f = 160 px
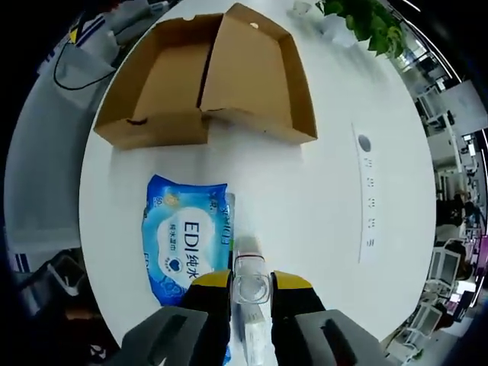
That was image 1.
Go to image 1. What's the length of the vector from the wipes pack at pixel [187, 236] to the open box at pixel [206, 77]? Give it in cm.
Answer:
18.8
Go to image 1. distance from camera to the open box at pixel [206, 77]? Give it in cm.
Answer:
14.1
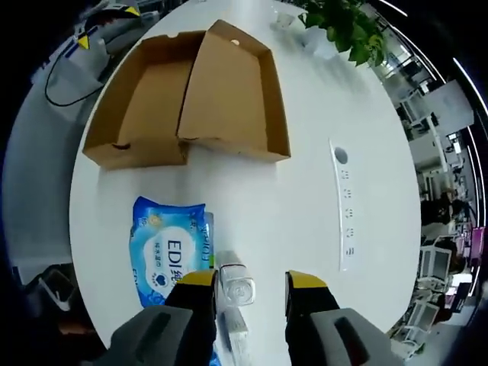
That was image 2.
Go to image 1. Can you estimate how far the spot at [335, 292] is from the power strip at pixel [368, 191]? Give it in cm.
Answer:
21.3
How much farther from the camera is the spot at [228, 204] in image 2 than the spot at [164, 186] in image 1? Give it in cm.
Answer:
7.7
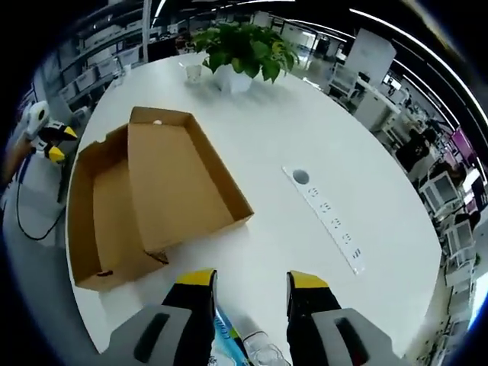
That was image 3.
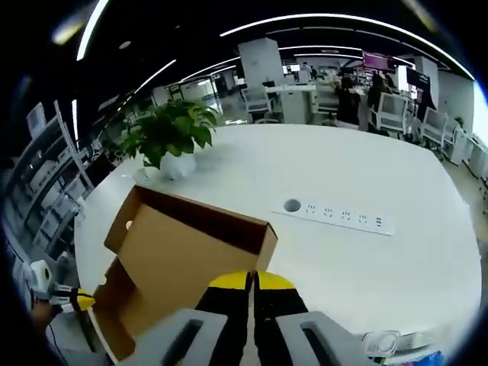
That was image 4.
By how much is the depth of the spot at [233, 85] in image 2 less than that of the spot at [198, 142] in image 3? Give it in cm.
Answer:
9.9
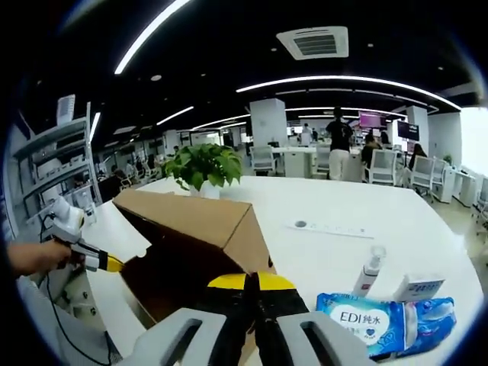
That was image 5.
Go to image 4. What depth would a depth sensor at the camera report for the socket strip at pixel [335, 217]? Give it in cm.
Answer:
31.9
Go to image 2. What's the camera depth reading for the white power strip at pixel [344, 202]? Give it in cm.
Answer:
30.1
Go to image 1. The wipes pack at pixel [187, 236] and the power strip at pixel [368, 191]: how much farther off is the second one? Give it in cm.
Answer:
8.9
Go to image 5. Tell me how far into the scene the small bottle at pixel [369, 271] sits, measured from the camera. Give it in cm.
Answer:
18.3
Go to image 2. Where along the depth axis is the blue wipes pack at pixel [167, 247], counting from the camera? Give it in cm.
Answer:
18.1
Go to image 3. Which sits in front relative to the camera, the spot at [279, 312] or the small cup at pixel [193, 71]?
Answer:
spot at [279, 312]
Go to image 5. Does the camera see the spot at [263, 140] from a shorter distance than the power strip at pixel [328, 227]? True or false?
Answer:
false
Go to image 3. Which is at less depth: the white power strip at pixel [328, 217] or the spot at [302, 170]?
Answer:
white power strip at pixel [328, 217]
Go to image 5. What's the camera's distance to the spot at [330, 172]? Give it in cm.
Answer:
256.6
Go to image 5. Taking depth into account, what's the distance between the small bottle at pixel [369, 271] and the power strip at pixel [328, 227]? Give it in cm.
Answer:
29.6
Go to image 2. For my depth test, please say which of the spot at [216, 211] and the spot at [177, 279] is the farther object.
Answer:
spot at [216, 211]
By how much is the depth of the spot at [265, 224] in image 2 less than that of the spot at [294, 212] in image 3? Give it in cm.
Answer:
5.2
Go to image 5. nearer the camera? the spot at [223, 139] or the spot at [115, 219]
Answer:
spot at [115, 219]
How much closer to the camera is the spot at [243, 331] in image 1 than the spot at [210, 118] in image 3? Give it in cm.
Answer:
25.9
